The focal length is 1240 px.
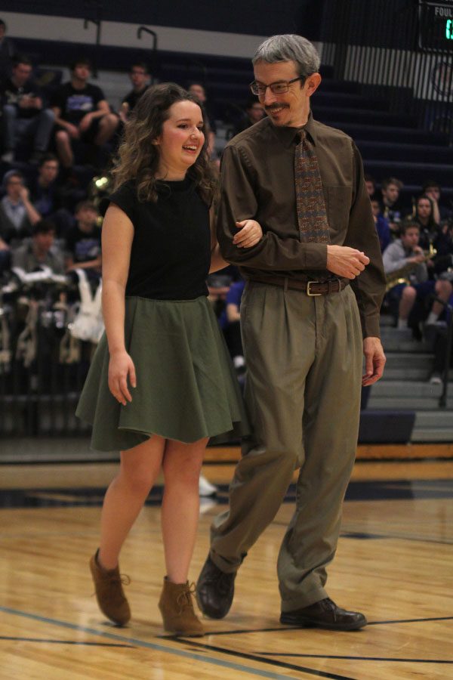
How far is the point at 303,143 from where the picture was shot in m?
3.49

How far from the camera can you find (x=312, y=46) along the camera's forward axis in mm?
3559

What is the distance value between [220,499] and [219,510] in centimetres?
48

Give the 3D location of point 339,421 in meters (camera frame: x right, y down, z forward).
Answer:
(0.32, 0.23, 3.47)

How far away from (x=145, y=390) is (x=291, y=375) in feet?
1.36

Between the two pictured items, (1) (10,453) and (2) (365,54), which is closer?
(1) (10,453)

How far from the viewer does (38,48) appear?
506 inches

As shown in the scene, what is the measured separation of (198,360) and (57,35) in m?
10.6

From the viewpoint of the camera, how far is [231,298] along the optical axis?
9.05 metres

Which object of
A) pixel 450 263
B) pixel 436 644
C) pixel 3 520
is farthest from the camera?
pixel 450 263

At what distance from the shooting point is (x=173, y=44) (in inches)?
548

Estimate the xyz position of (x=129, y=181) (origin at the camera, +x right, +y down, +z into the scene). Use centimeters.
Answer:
(-26, -43, 336)

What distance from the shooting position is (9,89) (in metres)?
11.1

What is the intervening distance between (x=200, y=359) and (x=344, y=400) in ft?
1.46

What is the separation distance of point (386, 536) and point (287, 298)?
86.8 inches

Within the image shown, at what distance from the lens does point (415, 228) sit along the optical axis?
10.7m

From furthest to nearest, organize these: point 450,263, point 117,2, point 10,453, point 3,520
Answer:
point 117,2
point 450,263
point 10,453
point 3,520

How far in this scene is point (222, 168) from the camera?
3.46 metres

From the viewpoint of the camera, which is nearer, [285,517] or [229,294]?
[285,517]

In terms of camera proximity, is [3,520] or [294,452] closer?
[294,452]

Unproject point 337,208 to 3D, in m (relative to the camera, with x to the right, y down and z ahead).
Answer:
(0.32, -0.37, 3.53)

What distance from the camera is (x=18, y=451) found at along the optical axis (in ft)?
27.7

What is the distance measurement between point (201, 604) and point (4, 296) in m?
5.27
